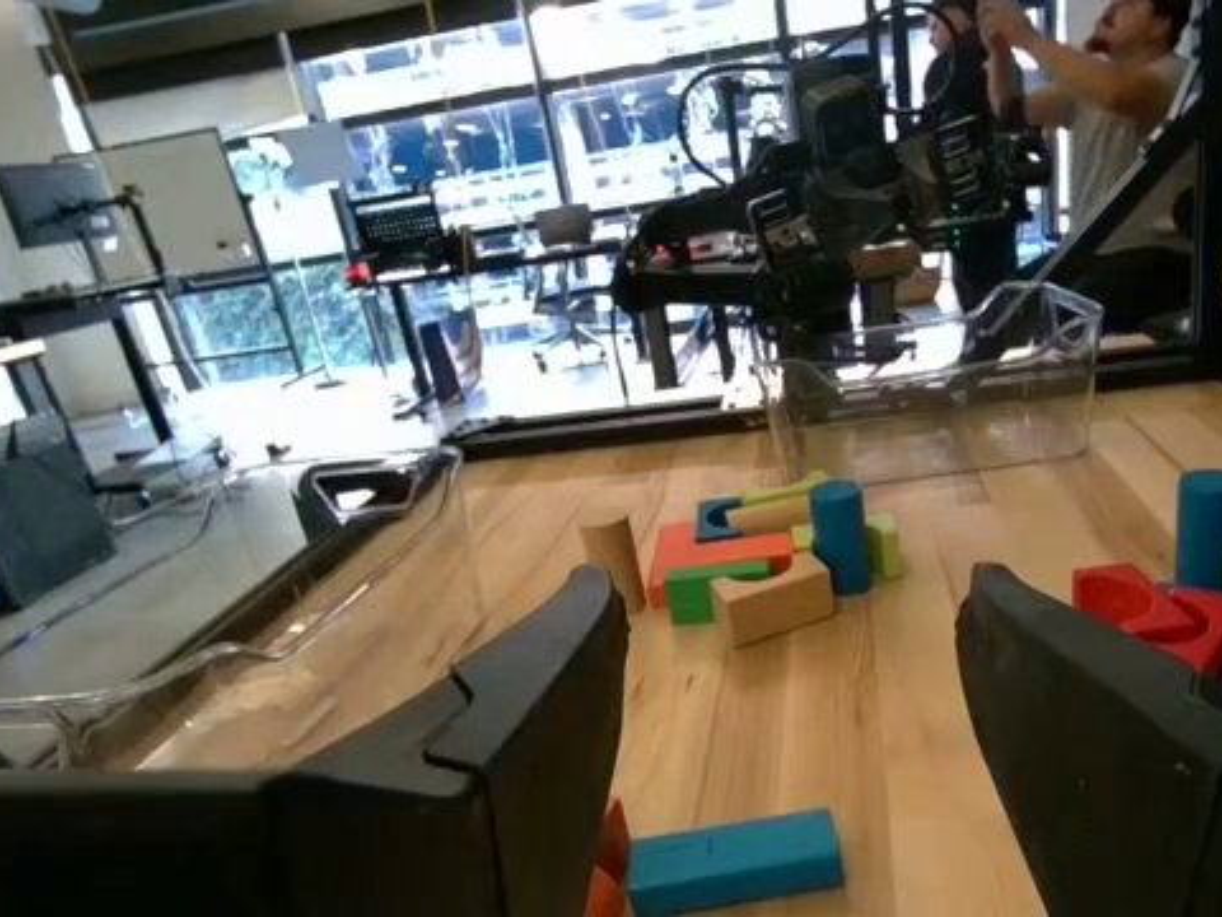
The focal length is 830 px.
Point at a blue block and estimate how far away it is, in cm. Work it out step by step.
Location: (770, 857)
Opposite edges: (629, 881), (838, 846)
Size in the image = √((838 - 629)² + (881 - 846)²) = 212 px
Real size ≈ 7.1 cm
Depth = focal length · real size / size in the image = 830 · 7.1 / 212 = 27.8 cm
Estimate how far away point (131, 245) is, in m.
3.23
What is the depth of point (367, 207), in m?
3.06
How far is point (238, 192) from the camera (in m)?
3.17
